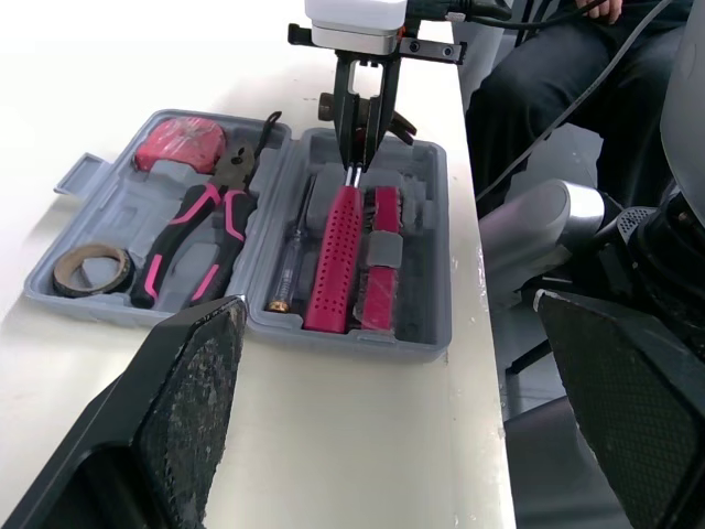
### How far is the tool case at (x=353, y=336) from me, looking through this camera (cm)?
It's about 24.3 centimetres away.

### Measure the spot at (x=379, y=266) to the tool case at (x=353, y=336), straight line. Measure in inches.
Looks like 2.0 inches.

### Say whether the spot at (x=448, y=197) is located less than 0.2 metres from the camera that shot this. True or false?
False

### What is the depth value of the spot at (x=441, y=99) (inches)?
Estimated at 17.1 inches.

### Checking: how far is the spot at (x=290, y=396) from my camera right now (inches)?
I'd say 9.0 inches.

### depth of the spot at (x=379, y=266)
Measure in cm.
Somewhere near 27.0 centimetres.

